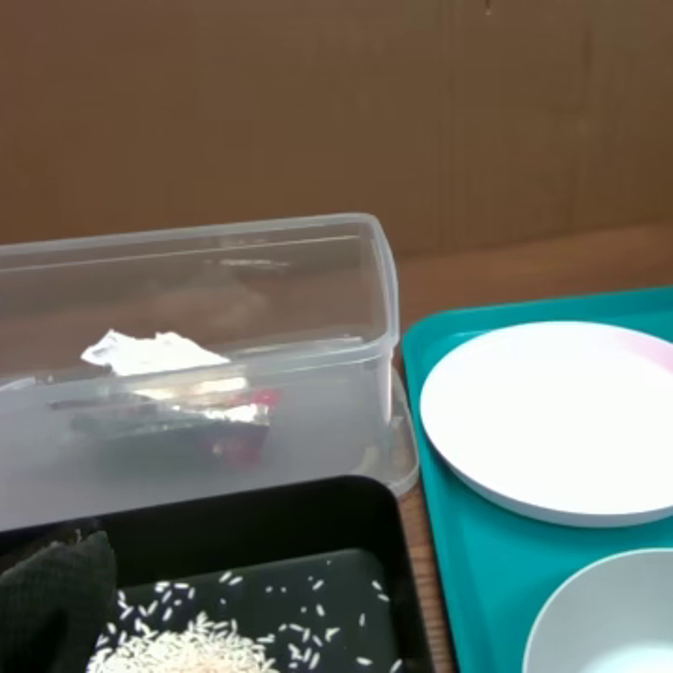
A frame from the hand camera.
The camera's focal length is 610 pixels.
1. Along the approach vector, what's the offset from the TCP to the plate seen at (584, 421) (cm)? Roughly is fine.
Close to 24 cm.
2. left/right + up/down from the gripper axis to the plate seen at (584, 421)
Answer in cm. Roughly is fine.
Move the gripper 11 cm right and 14 cm down.
